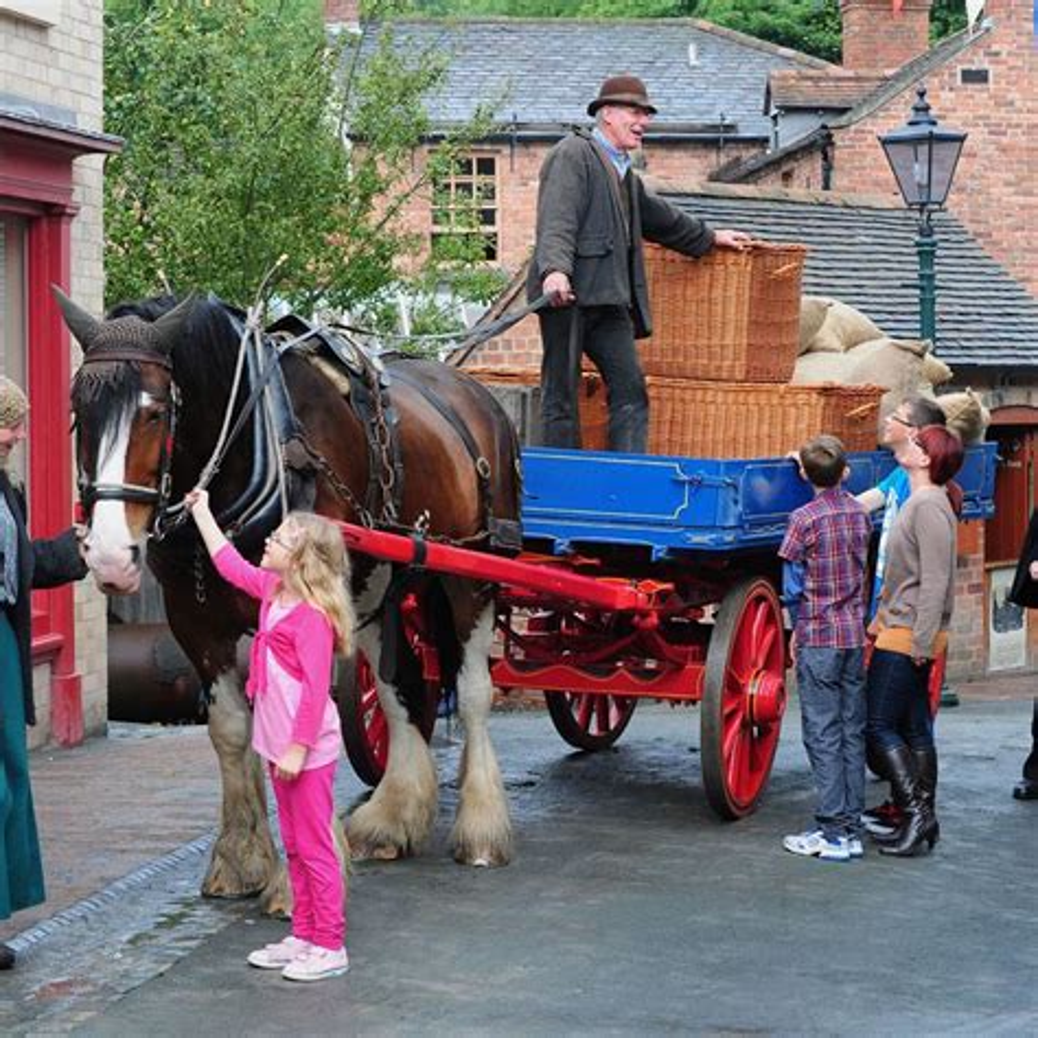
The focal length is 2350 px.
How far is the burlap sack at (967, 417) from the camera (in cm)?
1154.7
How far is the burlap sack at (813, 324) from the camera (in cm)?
1200.4
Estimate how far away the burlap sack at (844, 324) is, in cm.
1207.0
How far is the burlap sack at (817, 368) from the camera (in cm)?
1168.0
